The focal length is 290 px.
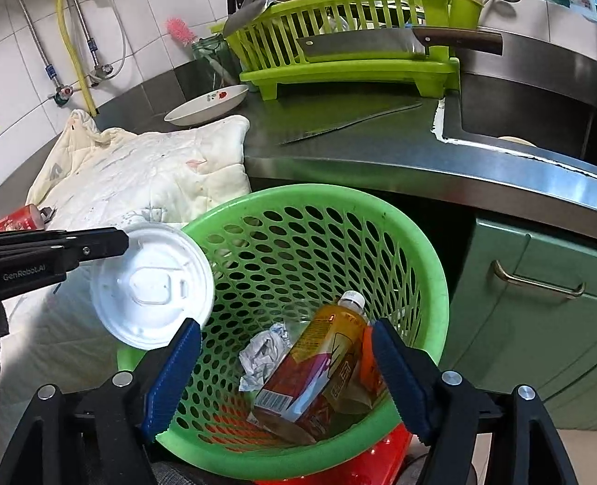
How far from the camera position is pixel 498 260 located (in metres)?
0.246

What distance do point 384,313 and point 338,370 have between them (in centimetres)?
9.1

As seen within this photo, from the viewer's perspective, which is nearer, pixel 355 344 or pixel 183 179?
pixel 355 344

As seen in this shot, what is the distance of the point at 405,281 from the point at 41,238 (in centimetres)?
29.8

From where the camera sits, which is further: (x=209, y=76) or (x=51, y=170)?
(x=209, y=76)

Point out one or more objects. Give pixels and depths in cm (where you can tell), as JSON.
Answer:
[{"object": "sink", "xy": [540, 119]}, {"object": "orange drink bottle", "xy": [322, 350], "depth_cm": 25.2}, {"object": "red stool", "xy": [354, 484], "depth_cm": 26.4}, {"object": "lid", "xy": [152, 287], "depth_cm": 18.5}]

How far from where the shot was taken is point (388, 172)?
0.253m

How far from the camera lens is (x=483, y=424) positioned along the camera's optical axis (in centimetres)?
5.7

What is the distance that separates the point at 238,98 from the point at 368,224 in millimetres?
366

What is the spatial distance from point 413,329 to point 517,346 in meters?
0.274

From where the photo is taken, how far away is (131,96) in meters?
0.656

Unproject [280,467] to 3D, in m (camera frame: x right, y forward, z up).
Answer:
(-0.008, 0.116, -0.118)

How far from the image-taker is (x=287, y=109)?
16.52 inches

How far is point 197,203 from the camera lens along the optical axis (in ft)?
1.071

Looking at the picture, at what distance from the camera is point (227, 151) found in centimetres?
31.4

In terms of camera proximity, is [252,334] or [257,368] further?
[252,334]

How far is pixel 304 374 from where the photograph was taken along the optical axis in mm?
233

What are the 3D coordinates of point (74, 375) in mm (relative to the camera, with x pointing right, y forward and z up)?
(-235, 209, -141)
